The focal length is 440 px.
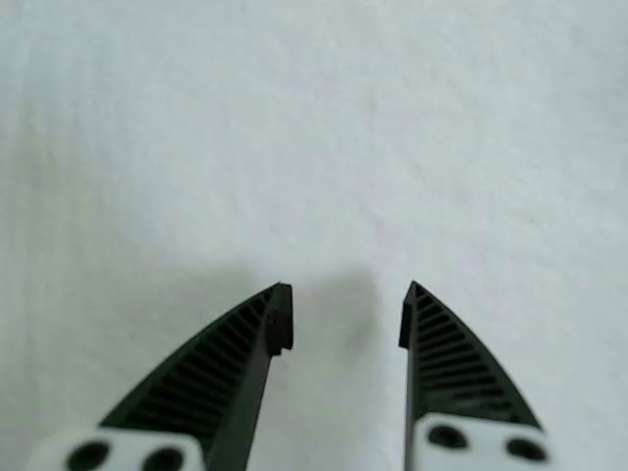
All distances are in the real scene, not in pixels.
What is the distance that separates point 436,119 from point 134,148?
0.327 ft

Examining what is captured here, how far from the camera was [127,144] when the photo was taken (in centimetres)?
15.0

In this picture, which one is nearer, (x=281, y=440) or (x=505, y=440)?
(x=505, y=440)

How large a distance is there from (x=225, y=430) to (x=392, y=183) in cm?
9.0

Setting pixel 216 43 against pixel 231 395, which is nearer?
pixel 231 395

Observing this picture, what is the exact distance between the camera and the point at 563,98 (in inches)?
5.43

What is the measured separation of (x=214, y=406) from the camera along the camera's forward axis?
3.33 inches

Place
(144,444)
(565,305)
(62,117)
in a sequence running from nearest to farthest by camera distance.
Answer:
(144,444) < (565,305) < (62,117)

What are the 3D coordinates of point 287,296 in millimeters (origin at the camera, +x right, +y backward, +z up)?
(-7, -124, -17)

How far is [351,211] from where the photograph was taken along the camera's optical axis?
140 mm

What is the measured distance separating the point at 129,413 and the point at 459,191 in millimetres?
108

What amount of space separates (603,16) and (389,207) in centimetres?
9.2

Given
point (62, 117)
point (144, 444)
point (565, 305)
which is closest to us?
point (144, 444)

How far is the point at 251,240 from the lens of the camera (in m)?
0.142

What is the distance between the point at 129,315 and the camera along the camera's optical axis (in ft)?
0.469

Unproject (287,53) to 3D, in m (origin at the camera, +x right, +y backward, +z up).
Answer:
(-0.009, -0.148, 0.061)

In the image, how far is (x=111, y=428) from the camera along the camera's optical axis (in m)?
0.078

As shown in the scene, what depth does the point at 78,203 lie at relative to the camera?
149 millimetres

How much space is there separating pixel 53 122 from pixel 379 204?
4.54 inches

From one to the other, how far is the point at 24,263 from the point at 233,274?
2.81 inches

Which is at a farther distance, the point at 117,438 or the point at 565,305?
the point at 565,305

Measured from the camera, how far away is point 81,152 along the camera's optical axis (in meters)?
0.151

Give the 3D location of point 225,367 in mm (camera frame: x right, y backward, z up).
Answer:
(-19, -95, -28)
